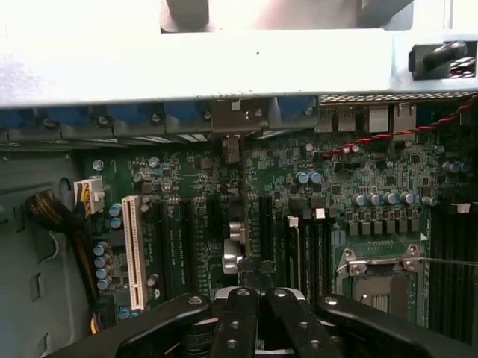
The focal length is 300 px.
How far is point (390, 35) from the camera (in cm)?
7.9
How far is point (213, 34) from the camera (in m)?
0.075
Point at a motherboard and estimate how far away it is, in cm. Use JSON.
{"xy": [261, 212], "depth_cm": 23.1}
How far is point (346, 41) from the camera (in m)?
0.078
